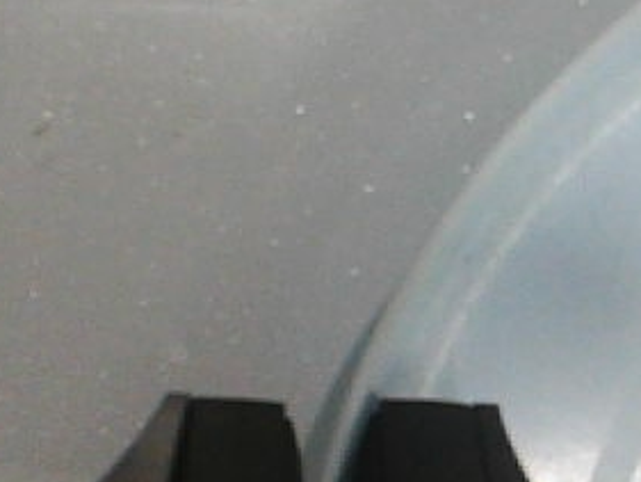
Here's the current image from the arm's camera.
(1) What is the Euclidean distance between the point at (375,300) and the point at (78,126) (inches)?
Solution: roughly 1.5 inches
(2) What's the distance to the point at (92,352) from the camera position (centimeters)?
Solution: roughly 12.5 centimeters
